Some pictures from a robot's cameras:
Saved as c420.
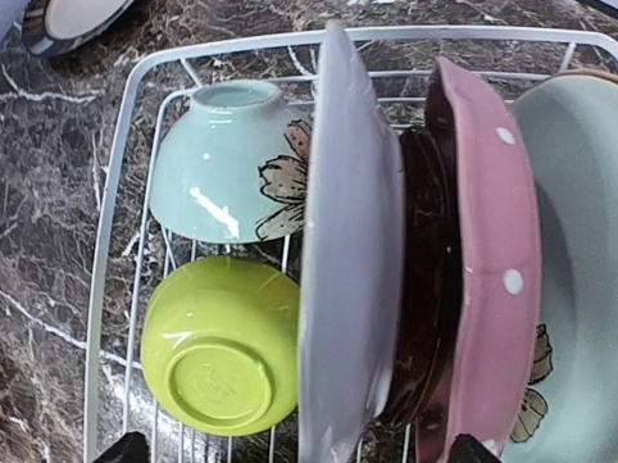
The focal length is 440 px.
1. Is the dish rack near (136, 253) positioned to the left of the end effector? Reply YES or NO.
YES
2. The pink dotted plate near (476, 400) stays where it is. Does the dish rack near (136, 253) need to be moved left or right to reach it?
Right
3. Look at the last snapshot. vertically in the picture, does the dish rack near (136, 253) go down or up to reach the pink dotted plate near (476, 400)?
Down
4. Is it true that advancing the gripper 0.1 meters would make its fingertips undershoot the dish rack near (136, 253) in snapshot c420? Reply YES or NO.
YES
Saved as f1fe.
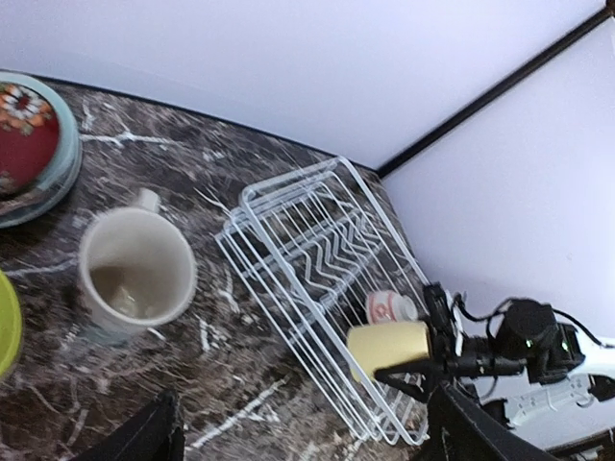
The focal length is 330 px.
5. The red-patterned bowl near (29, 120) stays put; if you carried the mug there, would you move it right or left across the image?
Left
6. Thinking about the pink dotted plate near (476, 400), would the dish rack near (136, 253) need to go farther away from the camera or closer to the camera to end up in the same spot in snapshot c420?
Closer
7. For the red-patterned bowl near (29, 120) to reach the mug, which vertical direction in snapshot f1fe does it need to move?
Down
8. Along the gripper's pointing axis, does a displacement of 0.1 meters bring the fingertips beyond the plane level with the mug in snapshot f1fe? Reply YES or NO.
NO
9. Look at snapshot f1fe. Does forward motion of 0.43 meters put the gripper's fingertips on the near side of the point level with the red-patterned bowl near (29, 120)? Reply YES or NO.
NO
